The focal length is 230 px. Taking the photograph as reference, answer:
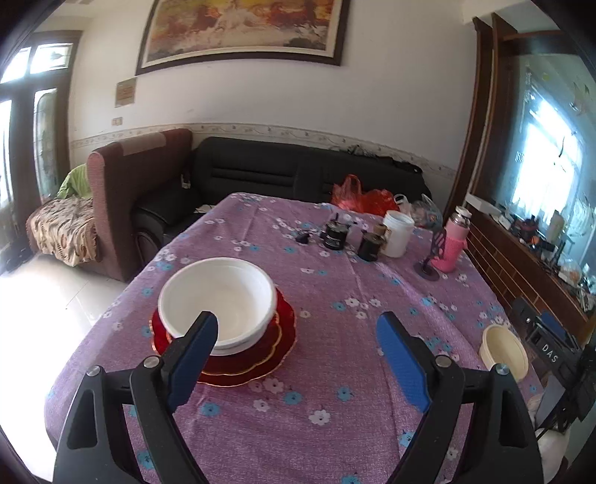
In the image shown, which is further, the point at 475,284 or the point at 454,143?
the point at 454,143

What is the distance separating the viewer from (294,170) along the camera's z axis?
154.9 centimetres

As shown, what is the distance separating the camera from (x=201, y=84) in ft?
4.703

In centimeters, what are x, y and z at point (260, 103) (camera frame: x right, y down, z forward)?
(-29.8, -116.9, 153.1)

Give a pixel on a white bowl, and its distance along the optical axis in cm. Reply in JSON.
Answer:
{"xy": [218, 294], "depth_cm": 32.2}

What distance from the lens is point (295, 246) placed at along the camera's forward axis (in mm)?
568

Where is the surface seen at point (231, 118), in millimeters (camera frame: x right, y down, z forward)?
(-540, -1089, 1598)

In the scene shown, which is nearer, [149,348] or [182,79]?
[149,348]

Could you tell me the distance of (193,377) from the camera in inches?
2.88

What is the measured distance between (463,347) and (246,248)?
0.523 metres

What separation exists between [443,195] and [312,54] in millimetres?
1634

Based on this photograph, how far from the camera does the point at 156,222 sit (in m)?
1.178

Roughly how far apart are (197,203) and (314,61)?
1.405 meters

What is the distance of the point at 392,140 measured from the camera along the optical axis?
5.234 feet

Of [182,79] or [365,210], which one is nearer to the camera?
[365,210]

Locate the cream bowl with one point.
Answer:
(505, 350)

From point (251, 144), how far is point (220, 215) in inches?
45.51

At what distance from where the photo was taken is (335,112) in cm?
153.5

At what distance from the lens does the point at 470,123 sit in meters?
1.185
